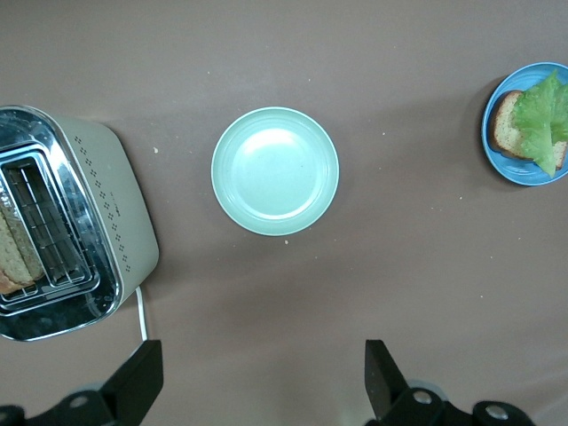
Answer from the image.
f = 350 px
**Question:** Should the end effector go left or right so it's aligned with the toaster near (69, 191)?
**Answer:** It's left for the toaster near (69, 191).

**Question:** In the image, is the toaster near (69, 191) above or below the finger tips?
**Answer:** The toaster near (69, 191) appears above the finger tips in the image.

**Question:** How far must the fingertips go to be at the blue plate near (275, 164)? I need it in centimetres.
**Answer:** About 40.9 centimetres.

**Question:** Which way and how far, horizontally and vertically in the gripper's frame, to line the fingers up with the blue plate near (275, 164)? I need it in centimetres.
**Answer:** The gripper should go 0.8 centimetres to the left and 11.1 centimetres up.

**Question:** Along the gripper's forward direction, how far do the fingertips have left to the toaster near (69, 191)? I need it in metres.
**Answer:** Close to 0.200 metres.

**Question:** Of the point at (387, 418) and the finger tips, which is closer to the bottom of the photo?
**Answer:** The point at (387, 418) is nearer the bottom of the photo than the finger tips.

